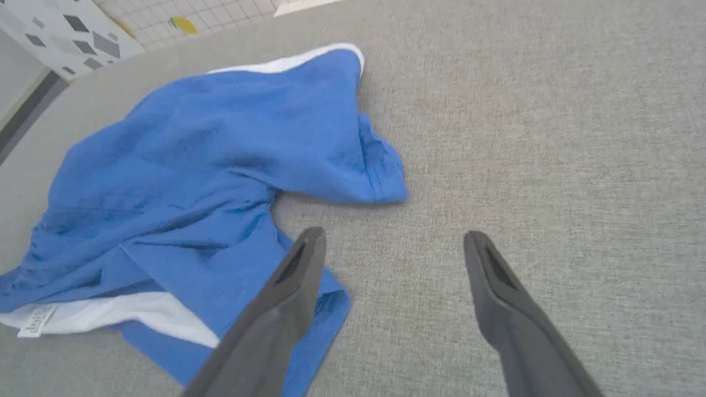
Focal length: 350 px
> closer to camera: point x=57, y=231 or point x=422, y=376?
point x=422, y=376
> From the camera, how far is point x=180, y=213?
240 mm
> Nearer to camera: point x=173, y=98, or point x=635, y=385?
point x=635, y=385
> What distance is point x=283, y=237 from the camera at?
222 mm
